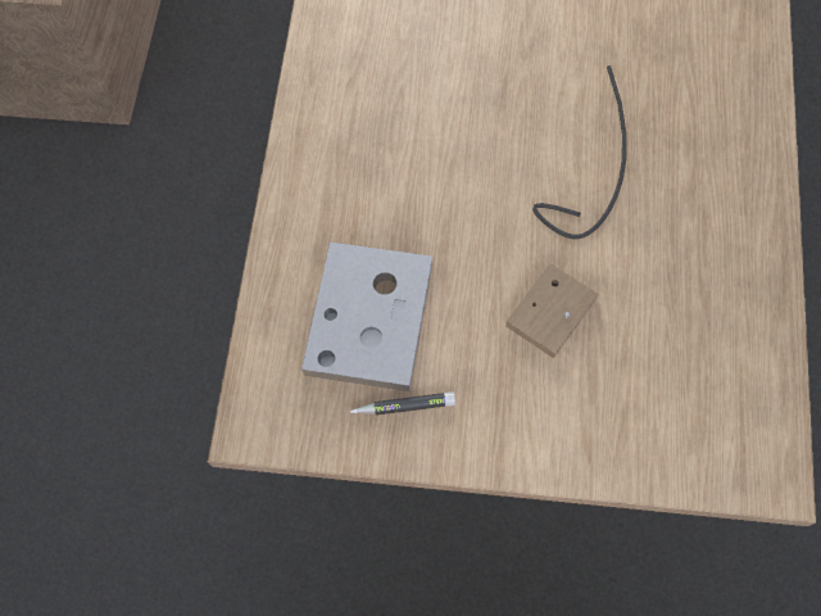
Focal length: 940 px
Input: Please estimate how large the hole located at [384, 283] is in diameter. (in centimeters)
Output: 3.0
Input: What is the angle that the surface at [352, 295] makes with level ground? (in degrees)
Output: 0
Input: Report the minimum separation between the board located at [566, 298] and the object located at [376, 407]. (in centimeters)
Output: 10.7
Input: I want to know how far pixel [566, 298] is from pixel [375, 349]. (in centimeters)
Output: 24.0
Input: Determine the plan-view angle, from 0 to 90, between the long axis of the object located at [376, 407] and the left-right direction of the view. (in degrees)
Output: 7
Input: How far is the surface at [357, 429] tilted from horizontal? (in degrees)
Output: 0
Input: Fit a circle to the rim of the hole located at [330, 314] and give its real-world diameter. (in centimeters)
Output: 1.7
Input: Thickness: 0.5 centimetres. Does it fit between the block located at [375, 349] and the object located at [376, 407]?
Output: yes
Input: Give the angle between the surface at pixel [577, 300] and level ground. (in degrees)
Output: 0
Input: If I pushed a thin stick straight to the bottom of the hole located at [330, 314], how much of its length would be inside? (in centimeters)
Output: 1.7
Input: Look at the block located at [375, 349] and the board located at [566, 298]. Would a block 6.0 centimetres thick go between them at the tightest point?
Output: yes
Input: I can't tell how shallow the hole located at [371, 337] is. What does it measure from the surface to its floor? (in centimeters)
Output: 1.0
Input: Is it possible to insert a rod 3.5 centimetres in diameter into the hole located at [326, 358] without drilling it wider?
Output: no
